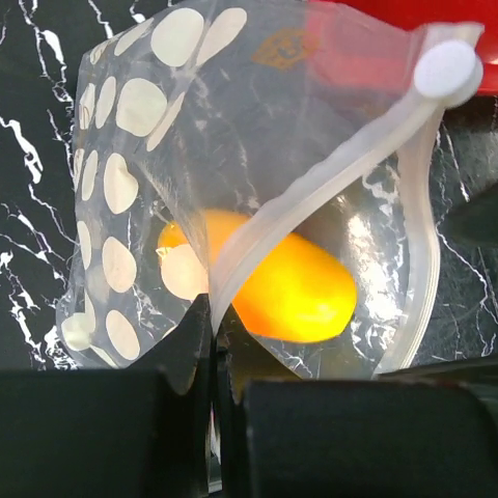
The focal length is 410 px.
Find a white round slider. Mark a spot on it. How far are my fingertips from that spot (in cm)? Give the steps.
Where the fingertips would meet: pixel (216, 305), depth ≈ 14.9 cm
White round slider: pixel (446, 71), depth ≈ 10.9 cm
Forward = object depth - fingertip depth = 10.9 - 14.9 = -4.0 cm
Right of the fingertips ≈ 6.3 cm
Down from the fingertips ≈ -6.9 cm
Straight-line distance = √(forward² + right² + down²) = √((-4.0)² + 6.3² + (-6.9)²) = 10.2 cm
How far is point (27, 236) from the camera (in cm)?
33.7
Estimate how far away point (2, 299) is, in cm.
35.2
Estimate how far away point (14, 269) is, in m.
0.34
